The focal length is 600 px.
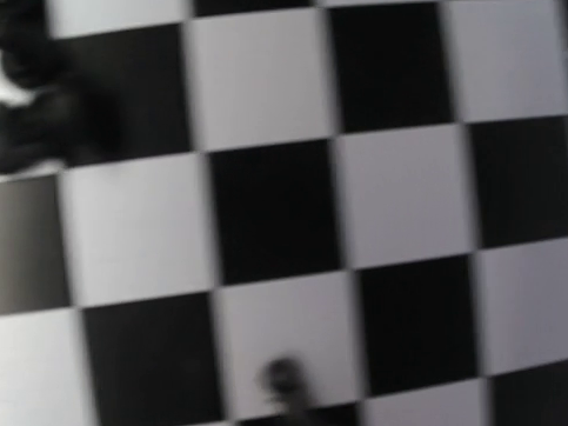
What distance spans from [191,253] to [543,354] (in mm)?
92

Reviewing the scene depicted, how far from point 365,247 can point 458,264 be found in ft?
0.078

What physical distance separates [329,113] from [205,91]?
29mm

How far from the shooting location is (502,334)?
5.63 inches

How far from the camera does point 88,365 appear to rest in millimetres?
133

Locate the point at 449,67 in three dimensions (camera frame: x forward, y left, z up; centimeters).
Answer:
(14.3, -4.1, 3.6)

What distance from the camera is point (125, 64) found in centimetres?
13.5

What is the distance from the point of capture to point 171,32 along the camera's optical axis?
13.6 cm

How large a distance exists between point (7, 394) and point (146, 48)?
0.288ft

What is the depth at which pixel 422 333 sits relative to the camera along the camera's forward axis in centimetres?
14.1

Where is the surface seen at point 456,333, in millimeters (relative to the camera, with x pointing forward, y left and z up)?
(142, -42, -29)

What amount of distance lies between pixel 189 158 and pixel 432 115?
0.192 feet

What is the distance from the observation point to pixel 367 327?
0.458ft

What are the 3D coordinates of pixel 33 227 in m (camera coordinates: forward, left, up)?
(0.132, 0.058, -0.003)

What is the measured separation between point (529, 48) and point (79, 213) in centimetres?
11.8

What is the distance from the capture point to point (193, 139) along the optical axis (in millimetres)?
136

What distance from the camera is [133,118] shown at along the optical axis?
13.5 centimetres

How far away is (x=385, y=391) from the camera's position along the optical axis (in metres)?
0.140
